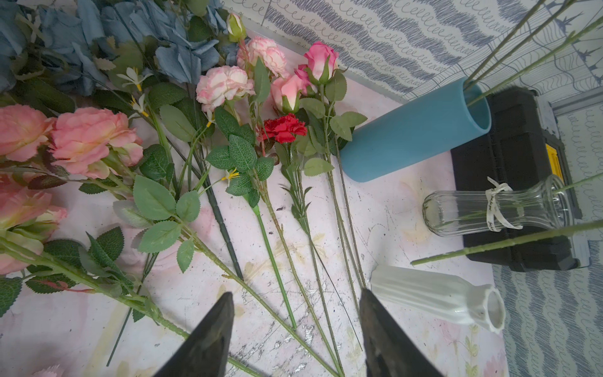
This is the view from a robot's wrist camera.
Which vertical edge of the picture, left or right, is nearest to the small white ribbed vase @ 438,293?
Right.
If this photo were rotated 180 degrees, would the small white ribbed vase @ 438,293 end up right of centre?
No.
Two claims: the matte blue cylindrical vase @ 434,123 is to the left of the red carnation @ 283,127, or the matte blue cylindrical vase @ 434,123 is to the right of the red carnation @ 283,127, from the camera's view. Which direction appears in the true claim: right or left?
Right.
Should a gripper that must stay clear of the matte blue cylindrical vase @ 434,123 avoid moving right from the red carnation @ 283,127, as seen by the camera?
Yes.
